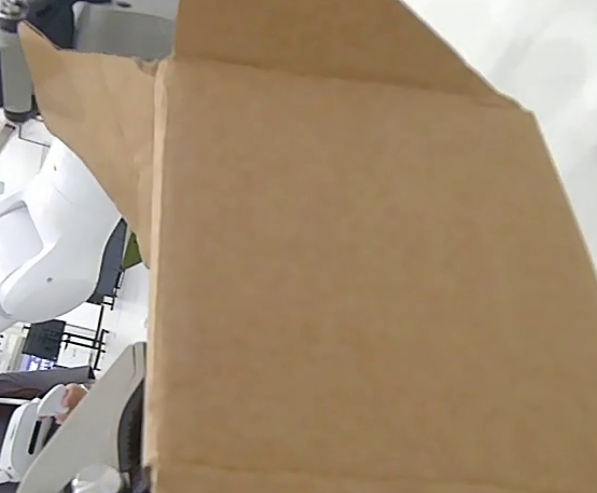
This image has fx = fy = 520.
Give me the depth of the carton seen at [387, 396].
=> Roughly 0.073 m.
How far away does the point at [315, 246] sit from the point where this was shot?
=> Roughly 0.084 m.
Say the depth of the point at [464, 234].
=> Roughly 0.093 m.
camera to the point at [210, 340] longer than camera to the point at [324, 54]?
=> No.
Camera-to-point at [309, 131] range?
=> Roughly 0.097 m.
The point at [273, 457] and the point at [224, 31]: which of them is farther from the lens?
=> The point at [224, 31].
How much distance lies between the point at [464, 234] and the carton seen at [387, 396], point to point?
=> Roughly 0.034 m.
